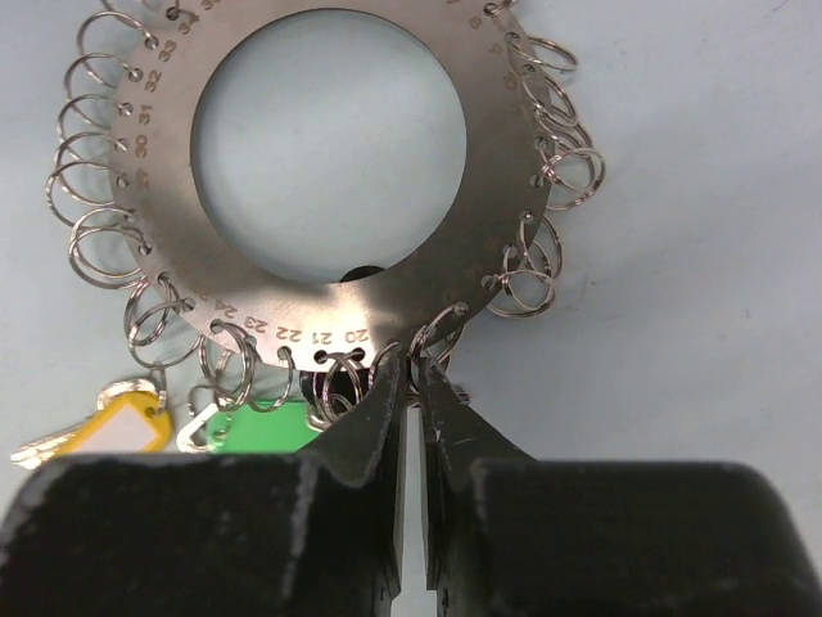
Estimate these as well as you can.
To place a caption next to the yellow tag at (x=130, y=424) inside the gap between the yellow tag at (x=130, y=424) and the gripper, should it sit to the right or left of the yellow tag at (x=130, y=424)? right
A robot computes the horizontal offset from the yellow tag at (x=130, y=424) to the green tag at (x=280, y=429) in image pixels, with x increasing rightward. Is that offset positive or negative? positive
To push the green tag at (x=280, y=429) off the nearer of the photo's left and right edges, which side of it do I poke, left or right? right
